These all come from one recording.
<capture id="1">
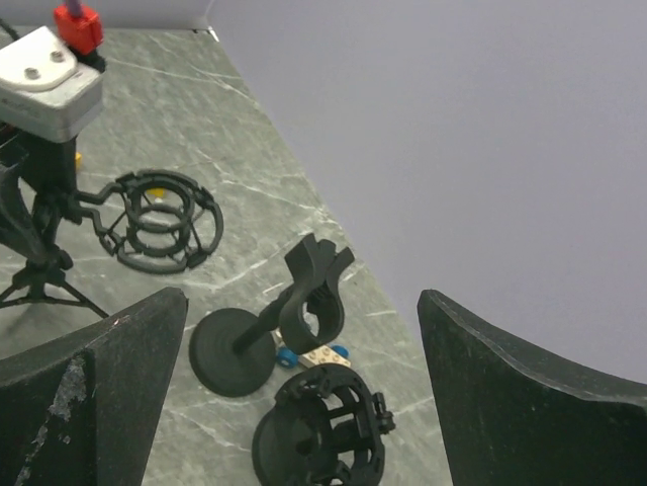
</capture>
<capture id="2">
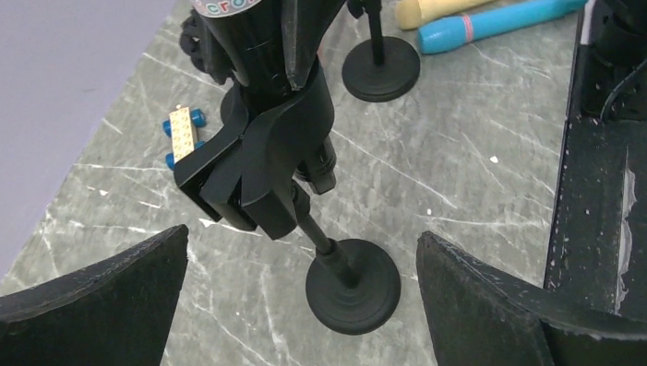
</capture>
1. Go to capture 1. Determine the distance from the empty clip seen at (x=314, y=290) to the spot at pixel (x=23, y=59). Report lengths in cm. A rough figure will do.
Around 25 centimetres, point to point.
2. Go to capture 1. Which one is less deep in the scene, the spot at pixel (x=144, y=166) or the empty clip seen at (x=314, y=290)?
It looks like the empty clip seen at (x=314, y=290) is nearer.
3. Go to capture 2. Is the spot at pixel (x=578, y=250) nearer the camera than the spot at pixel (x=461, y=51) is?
Yes.
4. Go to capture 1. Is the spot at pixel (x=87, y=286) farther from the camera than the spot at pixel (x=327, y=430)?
Yes.
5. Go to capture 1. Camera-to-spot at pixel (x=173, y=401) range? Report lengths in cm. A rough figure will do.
About 48 centimetres from the camera.
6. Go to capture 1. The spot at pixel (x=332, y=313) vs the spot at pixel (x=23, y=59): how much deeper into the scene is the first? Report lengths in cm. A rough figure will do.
It's 15 centimetres deeper.
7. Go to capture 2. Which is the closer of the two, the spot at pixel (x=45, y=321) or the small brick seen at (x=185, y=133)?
Going with the spot at pixel (x=45, y=321).
